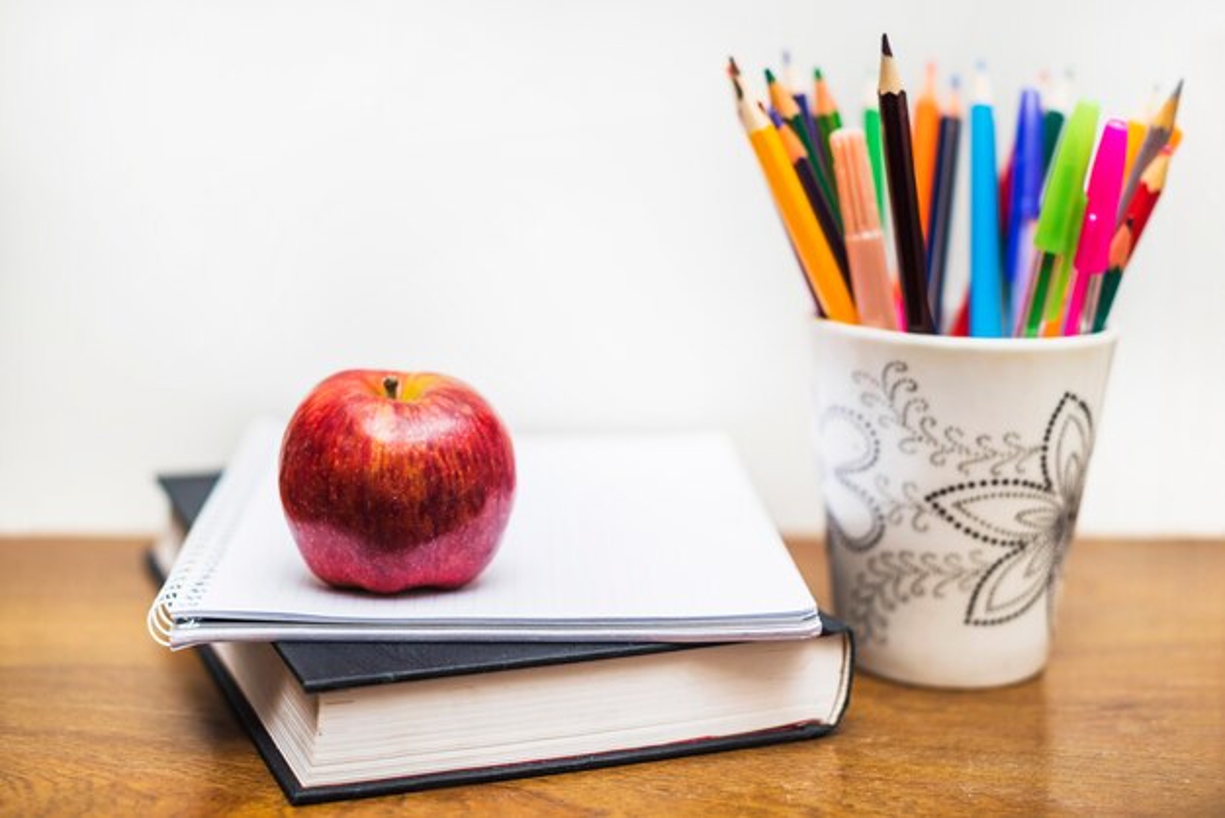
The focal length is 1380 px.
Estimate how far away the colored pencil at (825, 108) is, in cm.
63.5
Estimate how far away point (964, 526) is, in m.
0.612
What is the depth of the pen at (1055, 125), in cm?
63.6
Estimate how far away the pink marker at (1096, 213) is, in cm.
57.3
